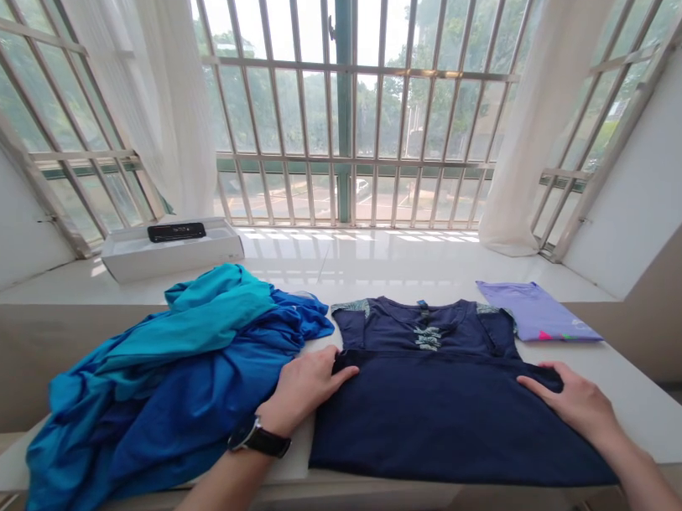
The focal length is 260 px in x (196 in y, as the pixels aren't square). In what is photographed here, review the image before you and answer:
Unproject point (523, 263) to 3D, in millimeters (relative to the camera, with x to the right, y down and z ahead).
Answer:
(778, 48, 995)

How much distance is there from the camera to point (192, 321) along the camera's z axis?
44.6cm

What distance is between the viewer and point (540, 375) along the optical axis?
1.288 feet

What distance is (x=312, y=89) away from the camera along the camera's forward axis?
0.959 metres

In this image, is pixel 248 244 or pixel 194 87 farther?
pixel 248 244

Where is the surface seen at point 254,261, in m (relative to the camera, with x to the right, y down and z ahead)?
(-0.475, 0.035, 1.596)

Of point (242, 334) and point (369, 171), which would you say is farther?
point (369, 171)

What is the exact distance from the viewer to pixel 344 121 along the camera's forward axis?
1035mm

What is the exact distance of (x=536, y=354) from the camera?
1.452 feet

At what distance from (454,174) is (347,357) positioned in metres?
1.086

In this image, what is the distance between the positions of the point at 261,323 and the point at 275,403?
164 mm

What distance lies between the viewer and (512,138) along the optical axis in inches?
34.80

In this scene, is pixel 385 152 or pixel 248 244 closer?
pixel 385 152

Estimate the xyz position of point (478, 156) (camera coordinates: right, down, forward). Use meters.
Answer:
(0.615, -0.581, 1.032)

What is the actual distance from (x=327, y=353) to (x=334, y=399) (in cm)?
7.8

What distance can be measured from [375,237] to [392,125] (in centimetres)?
67.3

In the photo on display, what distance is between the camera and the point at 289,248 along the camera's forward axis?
152.7 centimetres

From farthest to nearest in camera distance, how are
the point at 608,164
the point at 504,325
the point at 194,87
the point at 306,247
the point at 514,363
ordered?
the point at 306,247, the point at 194,87, the point at 608,164, the point at 504,325, the point at 514,363

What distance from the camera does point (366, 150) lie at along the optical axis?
1.083 metres

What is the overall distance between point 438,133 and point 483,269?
821 mm

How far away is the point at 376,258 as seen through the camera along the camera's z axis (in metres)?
1.448

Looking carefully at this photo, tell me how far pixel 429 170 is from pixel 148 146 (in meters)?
1.168

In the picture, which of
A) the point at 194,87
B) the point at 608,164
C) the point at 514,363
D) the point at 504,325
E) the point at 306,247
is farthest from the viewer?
the point at 306,247
